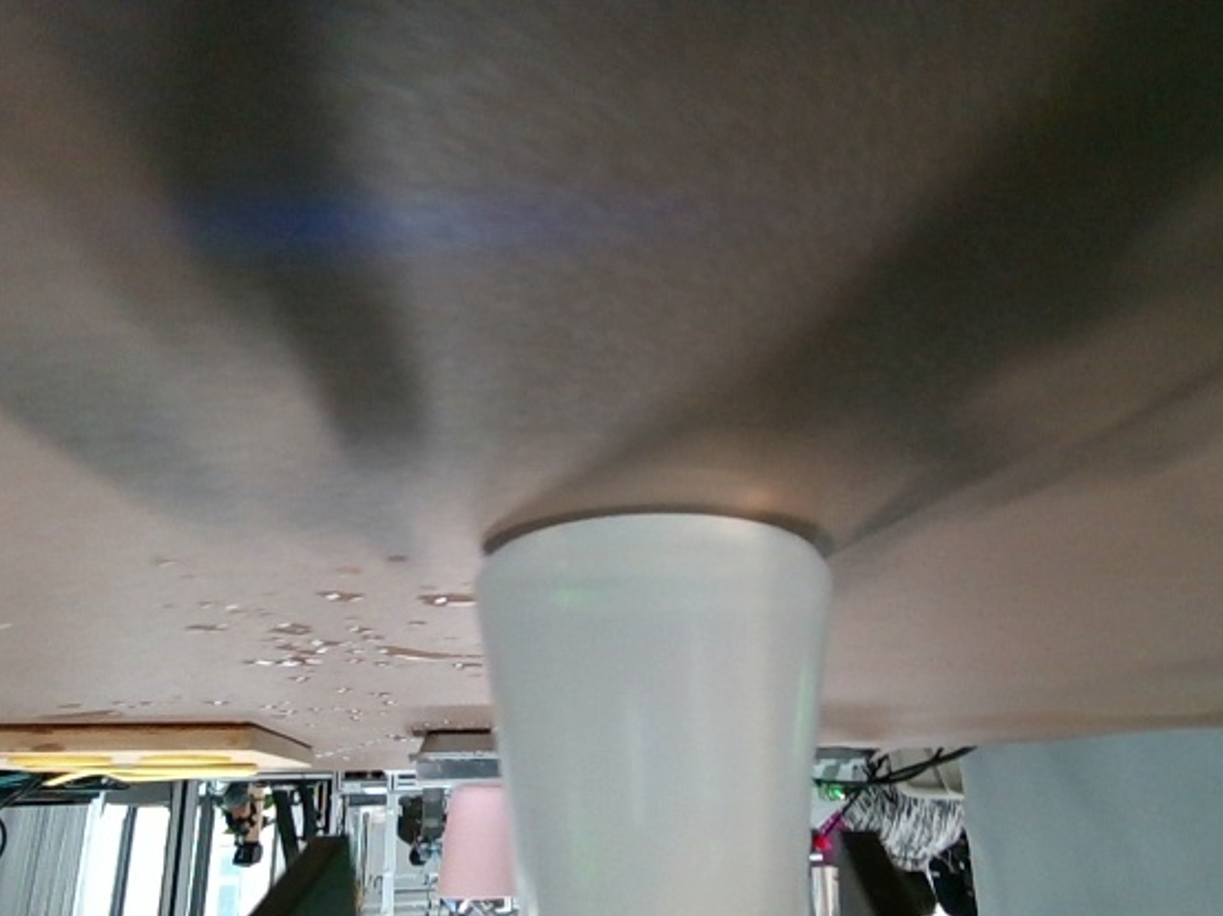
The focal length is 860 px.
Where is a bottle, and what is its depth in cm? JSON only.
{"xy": [651, 753], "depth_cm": 14.3}
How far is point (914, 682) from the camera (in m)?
0.421
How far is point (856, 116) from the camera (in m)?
0.060
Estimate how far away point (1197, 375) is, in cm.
10.1
